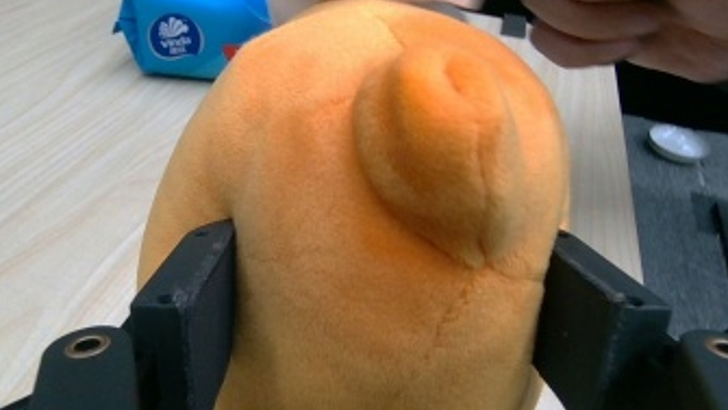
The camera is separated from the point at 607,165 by 29.2cm.
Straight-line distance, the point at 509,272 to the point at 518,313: 0.7cm.
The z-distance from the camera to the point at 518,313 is 7.9cm.
